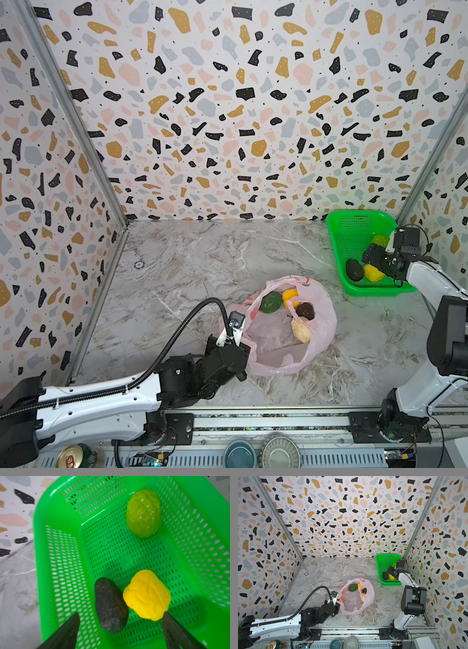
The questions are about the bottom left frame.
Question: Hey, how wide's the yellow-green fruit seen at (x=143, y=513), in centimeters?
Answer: 6.0 cm

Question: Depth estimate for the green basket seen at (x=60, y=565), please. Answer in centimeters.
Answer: 18.7 cm

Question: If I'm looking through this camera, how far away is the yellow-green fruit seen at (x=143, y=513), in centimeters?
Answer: 15.8 cm

